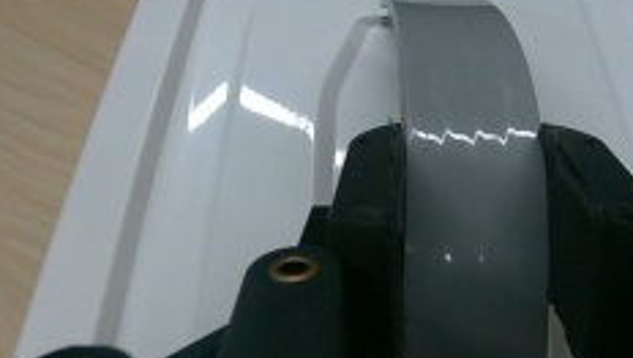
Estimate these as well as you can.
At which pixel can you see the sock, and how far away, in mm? I'd need a view that shows the sock, and this one doesn't.
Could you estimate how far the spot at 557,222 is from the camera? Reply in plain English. That's 87 millimeters.
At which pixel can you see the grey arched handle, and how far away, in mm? 465,110, 108 millimeters
